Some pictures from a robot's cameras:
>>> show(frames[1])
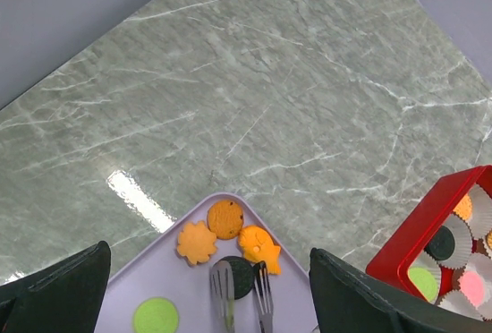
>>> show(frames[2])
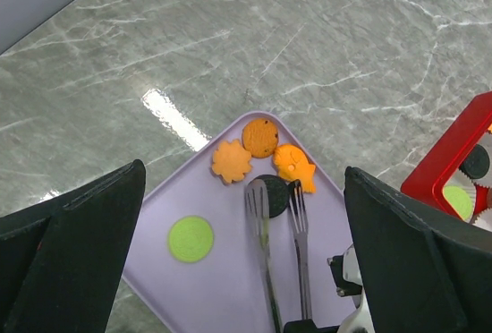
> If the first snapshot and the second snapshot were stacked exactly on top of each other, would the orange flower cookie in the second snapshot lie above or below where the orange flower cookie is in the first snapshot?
above
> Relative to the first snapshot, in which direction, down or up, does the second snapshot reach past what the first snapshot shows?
down
